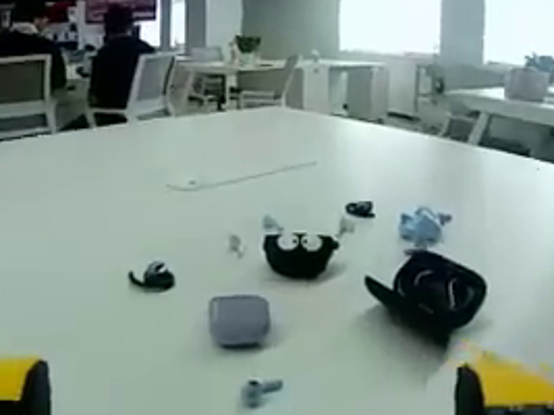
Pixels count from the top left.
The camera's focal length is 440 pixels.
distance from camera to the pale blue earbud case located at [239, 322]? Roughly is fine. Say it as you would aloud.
Thirty-three centimetres
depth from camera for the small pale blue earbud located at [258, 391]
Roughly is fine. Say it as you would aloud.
Twenty-eight centimetres
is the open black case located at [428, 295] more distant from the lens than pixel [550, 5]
No
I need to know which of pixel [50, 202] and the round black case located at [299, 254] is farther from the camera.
Pixel [50, 202]
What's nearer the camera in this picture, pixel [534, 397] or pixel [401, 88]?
Pixel [534, 397]
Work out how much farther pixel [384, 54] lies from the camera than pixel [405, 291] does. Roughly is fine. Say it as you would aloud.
Four hundred ninety-four centimetres
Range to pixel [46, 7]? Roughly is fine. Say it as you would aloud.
Five hundred forty-six centimetres
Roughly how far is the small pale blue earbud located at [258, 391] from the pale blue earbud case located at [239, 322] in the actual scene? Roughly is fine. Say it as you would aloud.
Seven centimetres
